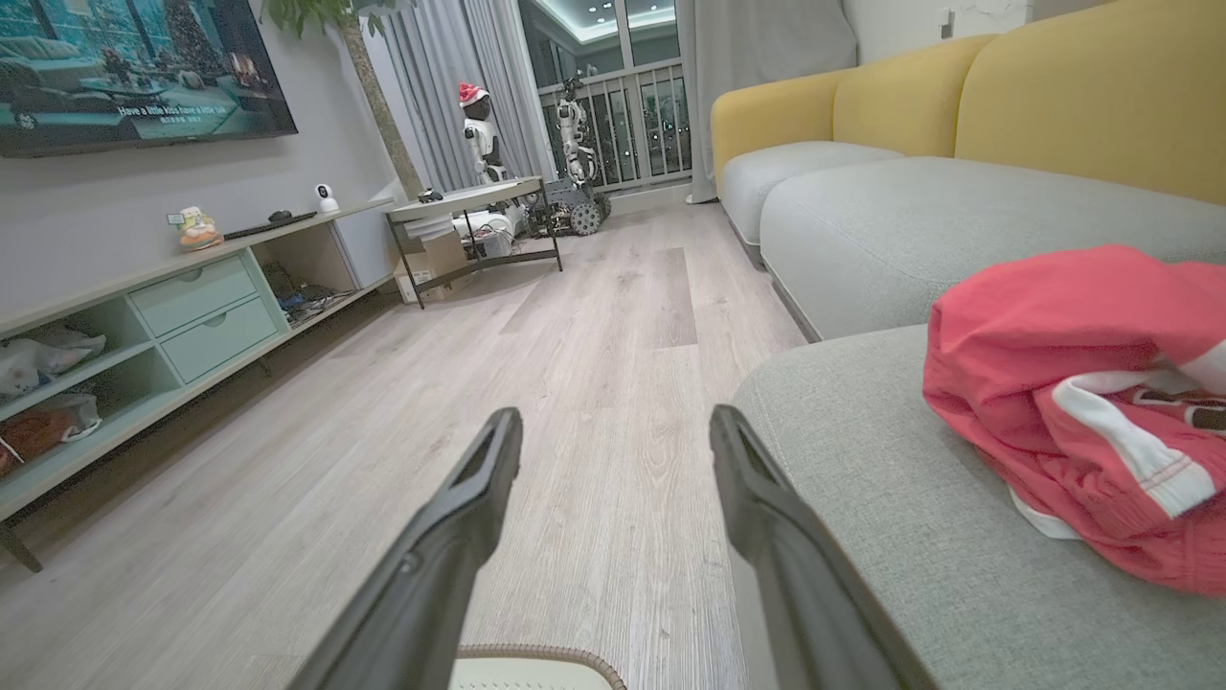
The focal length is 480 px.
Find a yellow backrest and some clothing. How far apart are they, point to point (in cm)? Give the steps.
Yellow backrest: at (1096, 84), depth ≈ 92.6 cm
Clothing: at (1075, 367), depth ≈ 22.8 cm
Gap across the image ≈ 93.1 cm
Depth gap = 92.6 - 22.8 = 69.8 cm
Distance = √(gap across the image² + depth gap²) = √(93.1² + 69.8²) = 116.4 cm
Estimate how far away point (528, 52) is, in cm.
347.5
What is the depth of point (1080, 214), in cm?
69.4
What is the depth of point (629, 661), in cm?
59.7
